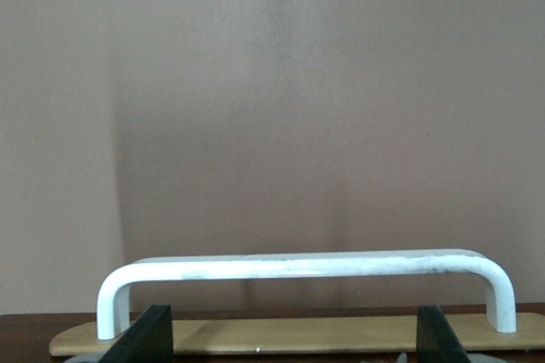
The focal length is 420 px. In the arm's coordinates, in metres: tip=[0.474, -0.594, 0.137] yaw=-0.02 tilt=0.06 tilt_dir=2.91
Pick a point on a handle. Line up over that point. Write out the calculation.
Handle: at (305, 267)
Going straight down, the gripper lands at: (318, 240)
Offset right in the picture ≈ 0.005 m (measured parallel to the ground, though from here the point appears left of the landing spot)
Offset up in the picture ≈ 0.021 m (measured parallel to the ground, though from here the point appears below the landing spot)
Picture right, in the arm's axes = (cos(yaw), sin(yaw)) = (cos(-0.02), sin(-0.02)) = (1.000, -0.020)
Picture up, in the arm's axes = (-sin(yaw), cos(yaw)) = (0.020, 1.000)
Move = offset right · picture right + offset up · picture up = 0.005 · (1.000, -0.020) + 0.021 · (0.020, 1.000) = (0.005, 0.021) m
Target = tip + move = (0.474, -0.594) + (0.005, 0.021) = (0.479, -0.573) m
Distance to move = √(0.005² + 0.021²) = 0.022 m
Already lined up (within 0.02 m)? 0.022 ≥ 0.02, so no
